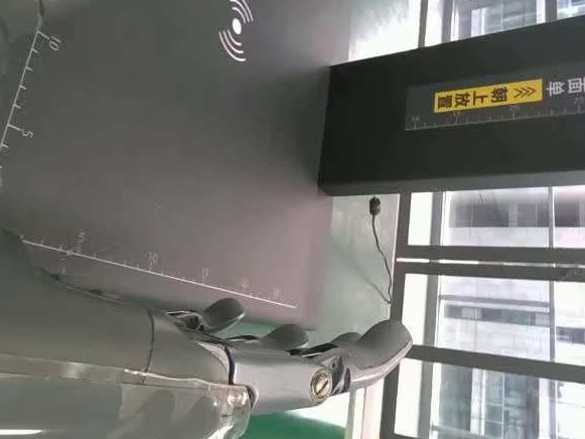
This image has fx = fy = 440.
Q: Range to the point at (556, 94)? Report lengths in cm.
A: 36.7 cm
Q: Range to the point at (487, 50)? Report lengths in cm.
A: 41.0 cm
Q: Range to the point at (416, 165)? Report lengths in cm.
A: 41.0 cm
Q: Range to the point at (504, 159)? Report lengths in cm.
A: 37.3 cm
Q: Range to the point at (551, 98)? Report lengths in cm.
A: 36.8 cm
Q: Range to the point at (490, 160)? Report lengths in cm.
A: 37.8 cm
